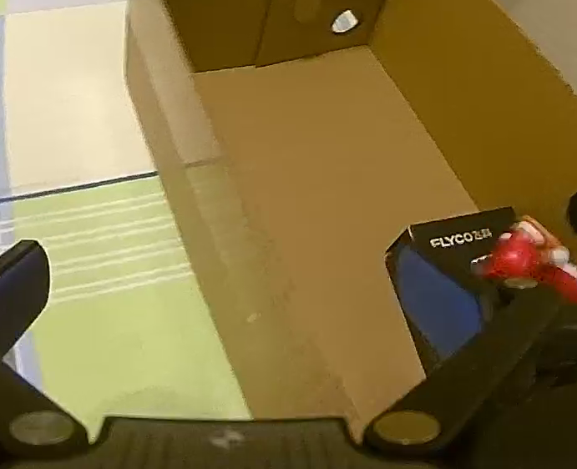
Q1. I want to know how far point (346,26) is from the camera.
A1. About 48.5 centimetres

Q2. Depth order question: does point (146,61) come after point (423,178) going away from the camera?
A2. No

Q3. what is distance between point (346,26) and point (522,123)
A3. About 17.9 centimetres

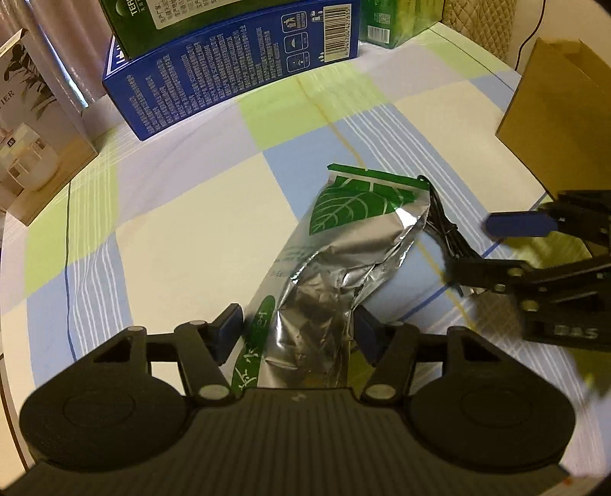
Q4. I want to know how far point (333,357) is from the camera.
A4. About 12.4 centimetres

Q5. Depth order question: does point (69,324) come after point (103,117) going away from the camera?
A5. No

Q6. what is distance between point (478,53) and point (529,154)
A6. About 25.4 centimetres

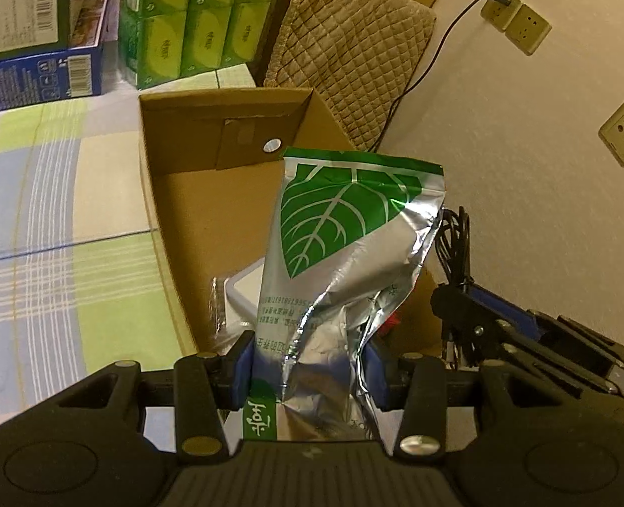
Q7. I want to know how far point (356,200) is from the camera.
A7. About 13.8 centimetres

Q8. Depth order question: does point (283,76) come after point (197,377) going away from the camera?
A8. Yes

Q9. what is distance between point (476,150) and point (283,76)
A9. About 46.2 centimetres

